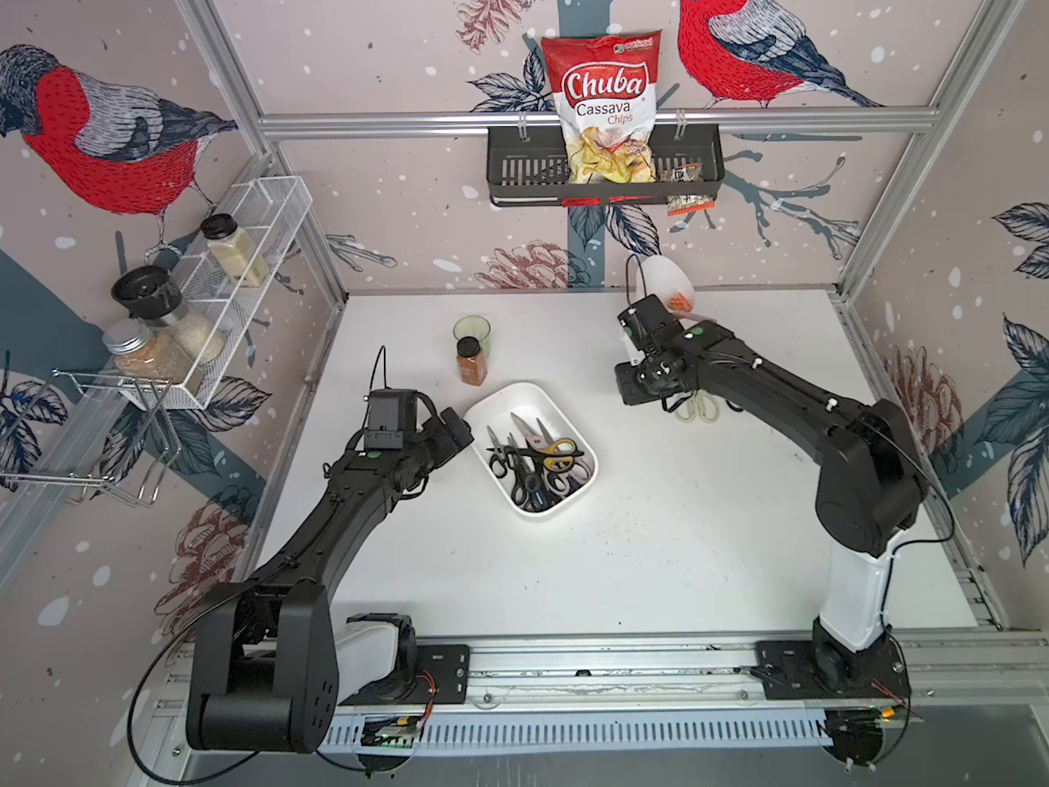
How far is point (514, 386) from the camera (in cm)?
98.9
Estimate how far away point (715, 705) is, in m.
0.73
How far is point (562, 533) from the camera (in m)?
0.89
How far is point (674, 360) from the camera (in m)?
0.66
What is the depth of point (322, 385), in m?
1.08
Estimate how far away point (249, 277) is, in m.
0.77
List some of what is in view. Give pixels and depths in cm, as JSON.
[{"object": "spice jar black lid", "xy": [232, 246], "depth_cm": 74.4}, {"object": "red sweet pepper spice bottle", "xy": [472, 360], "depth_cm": 101.7}, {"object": "green glass cup", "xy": [469, 326], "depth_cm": 109.7}, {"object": "white wire spice rack", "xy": [222, 288], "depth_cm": 80.6}]
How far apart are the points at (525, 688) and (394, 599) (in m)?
0.24
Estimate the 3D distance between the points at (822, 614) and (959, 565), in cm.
38.6
